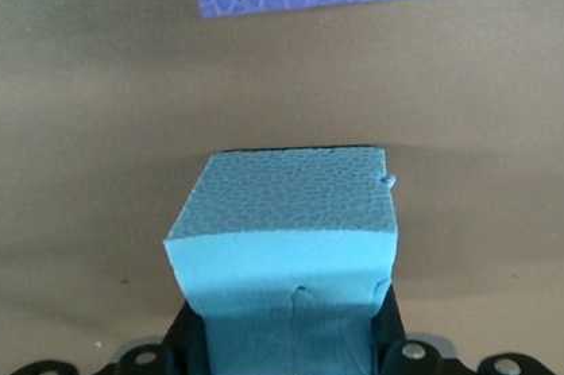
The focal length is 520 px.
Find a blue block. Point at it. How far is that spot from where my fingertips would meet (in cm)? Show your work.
Where the fingertips would meet: at (294, 317), depth ≈ 16.4 cm
Blue block: at (281, 243), depth ≈ 13.5 cm
Forward = object depth - fingertip depth = 13.5 - 16.4 = -2.9 cm
Right of the fingertips ≈ -0.1 cm
Down from the fingertips ≈ -3.0 cm
Total distance = sqrt(forward^2 + right^2 + down^2) = sqrt((-2.9)^2 + (-0.1)^2 + (-3.0)^2) = 4.2 cm
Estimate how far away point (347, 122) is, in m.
0.176
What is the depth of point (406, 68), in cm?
17.0
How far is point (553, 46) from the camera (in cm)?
16.7
